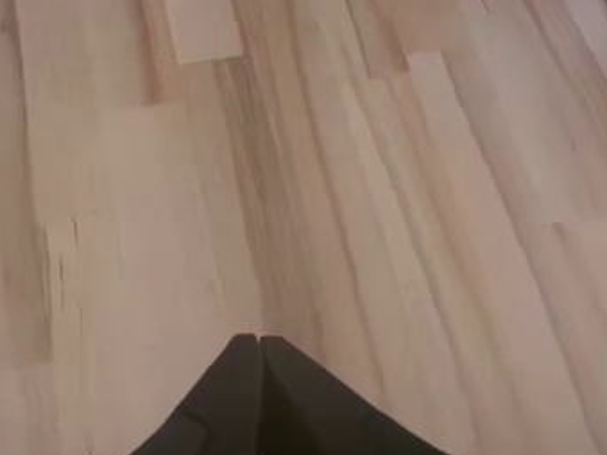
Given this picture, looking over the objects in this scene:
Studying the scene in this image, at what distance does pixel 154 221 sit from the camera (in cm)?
31.3

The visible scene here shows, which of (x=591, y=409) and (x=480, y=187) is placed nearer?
(x=591, y=409)

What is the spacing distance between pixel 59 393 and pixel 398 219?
203 mm

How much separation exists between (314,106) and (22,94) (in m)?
0.176

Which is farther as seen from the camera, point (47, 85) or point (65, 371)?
point (47, 85)

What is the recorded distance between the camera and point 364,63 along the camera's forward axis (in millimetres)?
373

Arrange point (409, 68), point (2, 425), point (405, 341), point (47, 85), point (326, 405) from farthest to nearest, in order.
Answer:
point (409, 68)
point (47, 85)
point (405, 341)
point (2, 425)
point (326, 405)

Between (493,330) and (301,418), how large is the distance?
0.868ft

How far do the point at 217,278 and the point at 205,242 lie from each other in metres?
0.022

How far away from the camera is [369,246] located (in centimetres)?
32.7

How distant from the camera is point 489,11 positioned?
402mm

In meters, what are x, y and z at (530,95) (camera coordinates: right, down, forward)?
(0.134, -0.078, 0.380)

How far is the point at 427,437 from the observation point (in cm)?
29.2

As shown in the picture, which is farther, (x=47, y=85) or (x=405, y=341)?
(x=47, y=85)

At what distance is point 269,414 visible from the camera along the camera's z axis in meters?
0.087

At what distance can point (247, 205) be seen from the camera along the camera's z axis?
0.325m

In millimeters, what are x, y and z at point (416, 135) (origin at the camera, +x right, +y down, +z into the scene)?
(64, -53, 358)

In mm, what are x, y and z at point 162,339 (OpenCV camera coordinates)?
(-73, 58, 289)

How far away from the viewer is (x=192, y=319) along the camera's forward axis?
29.6 cm

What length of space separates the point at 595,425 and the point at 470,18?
25.0cm

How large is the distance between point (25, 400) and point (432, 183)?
249 mm

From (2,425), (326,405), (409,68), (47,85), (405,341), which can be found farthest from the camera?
(409,68)

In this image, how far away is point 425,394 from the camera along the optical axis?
0.985ft
